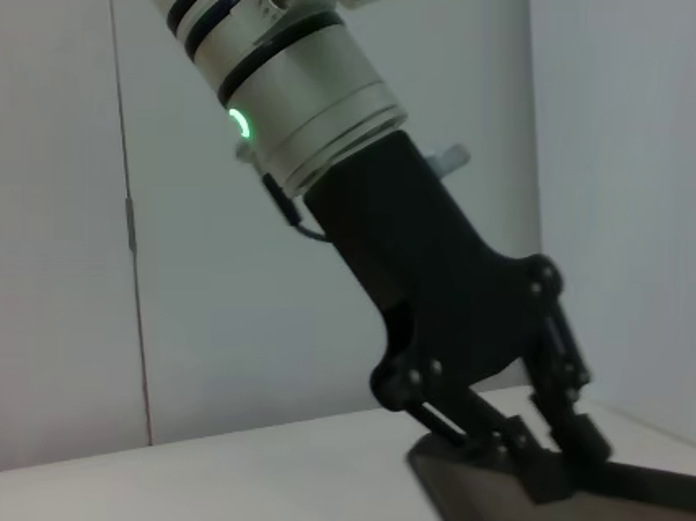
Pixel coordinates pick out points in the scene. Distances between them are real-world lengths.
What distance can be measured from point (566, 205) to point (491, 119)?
10.1cm

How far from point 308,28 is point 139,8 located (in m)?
0.46

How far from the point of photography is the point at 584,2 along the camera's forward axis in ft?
2.57

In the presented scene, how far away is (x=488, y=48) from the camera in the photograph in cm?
85.8

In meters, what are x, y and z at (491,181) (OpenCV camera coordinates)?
(0.129, -0.071, 0.886)

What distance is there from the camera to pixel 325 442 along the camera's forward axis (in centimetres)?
80.3

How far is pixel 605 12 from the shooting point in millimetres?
761

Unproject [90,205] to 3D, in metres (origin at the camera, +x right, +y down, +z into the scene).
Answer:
(-0.204, -0.043, 0.778)

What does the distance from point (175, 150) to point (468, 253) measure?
1.587 ft

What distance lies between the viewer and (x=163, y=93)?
77.7cm

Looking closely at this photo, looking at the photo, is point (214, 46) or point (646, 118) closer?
point (214, 46)

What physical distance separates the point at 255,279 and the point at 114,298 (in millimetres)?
116

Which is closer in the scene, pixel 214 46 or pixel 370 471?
pixel 214 46

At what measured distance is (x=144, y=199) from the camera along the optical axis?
78.9 cm

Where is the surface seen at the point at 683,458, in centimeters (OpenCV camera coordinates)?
(23.9, 14.0, 72.1)

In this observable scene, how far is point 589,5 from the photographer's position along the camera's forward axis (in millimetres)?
776

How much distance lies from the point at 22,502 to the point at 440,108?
0.46 metres

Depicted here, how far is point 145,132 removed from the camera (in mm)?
779

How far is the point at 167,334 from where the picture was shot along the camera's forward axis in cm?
81.9

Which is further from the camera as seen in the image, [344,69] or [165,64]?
[165,64]

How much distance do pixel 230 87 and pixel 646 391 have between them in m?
0.55
